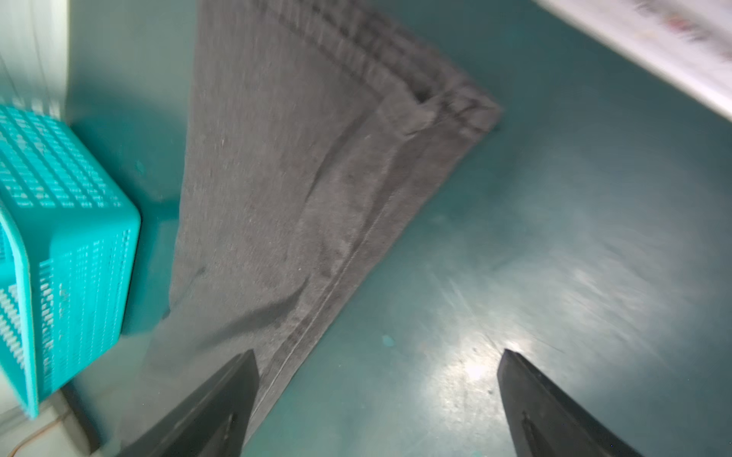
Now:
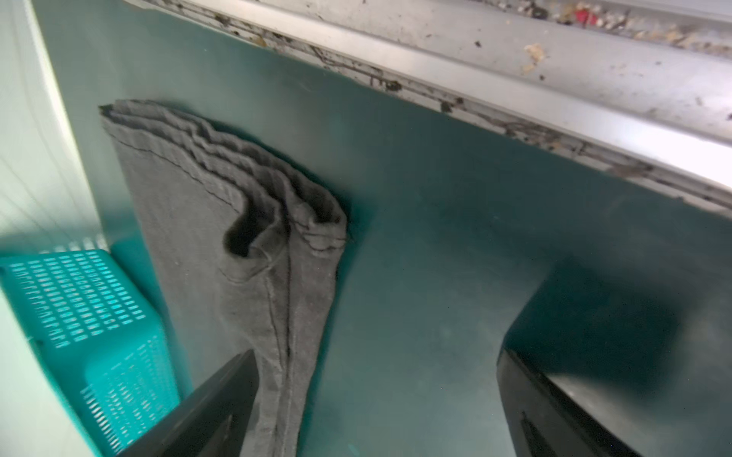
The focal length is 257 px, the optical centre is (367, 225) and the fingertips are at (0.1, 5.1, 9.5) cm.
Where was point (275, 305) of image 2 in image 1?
[382, 183]
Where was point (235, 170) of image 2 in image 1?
[384, 45]
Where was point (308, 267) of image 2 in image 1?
[435, 151]
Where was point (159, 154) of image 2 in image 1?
[278, 12]
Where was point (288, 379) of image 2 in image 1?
[344, 269]
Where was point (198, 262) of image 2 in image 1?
[259, 144]
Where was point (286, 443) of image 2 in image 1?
[299, 340]
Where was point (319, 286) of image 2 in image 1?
[437, 170]
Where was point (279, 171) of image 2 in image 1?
[436, 57]
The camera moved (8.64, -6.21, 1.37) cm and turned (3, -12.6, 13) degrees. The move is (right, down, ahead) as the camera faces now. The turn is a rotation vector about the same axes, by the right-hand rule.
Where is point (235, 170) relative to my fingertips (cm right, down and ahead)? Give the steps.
Same point in image 1: (384, 45)
Lens distortion: small
With the camera's turn undone = (384, 45) rotated by (-3, 12.6, -13) degrees = (401, 55)
Disparity in x = 401 − 235 = 166 px
Pixels from centre = 401 − 367 = 34 px
Depth = (focal length × move right − pixels from centre × move ahead) / disparity = (257 × 8.64 − 34 × 1.37) / 166 = (2220.48 − 46.58) / 166 = 2173.9 / 166 = 13.1 cm
Right of the camera ≈ -6.8 cm
Down from the camera ≈ -2.6 cm
From the fingertips = (right, down, depth) − fingertips = (-6.8, -2.6, 13.1) − (0.1, 5.1, 9.5) = (-6.9, -7.7, 3.6) cm
Between the fingers? no
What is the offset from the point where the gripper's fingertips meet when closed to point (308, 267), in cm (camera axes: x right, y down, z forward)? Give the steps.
Same point in image 1: (435, 151)
Lens distortion: small
With the camera's turn undone = (435, 151) rotated by (-3, 12.6, -13) degrees = (479, 139)
Disparity in x = 479 − 308 = 171 px
Pixels from centre = 479 − 367 = 112 px
Depth = (focal length × move right − pixels from centre × move ahead) / disparity = (257 × 8.64 − 112 × 1.37) / 171 = (2220.48 − 153.44) / 171 = 2067.04 / 171 = 12.1 cm
Right of the camera = (x − centre x) × depth / focal length = (308 − 367) × 12.1 / 257 = -2.8 cm
Down from the camera = (y − centre y) × depth / focal length = (267 − 225) × 12.1 / 257 = 2.0 cm
From the fingertips = (right, down, depth) − fingertips = (-2.8, 2.0, 12.1) − (0.1, 5.1, 9.5) = (-2.9, -3.1, 2.6) cm
Between the fingers? no
